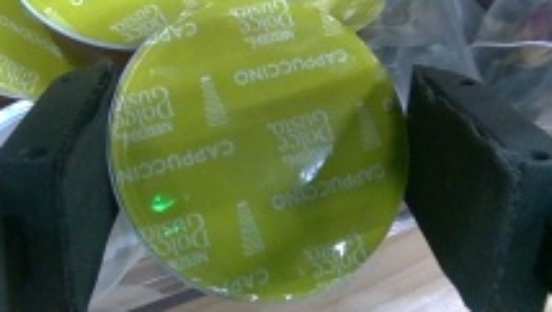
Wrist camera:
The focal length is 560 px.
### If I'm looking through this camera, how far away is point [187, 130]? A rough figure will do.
approximately 8 centimetres

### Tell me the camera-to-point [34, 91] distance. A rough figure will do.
approximately 13 centimetres

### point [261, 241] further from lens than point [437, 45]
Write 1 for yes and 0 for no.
0

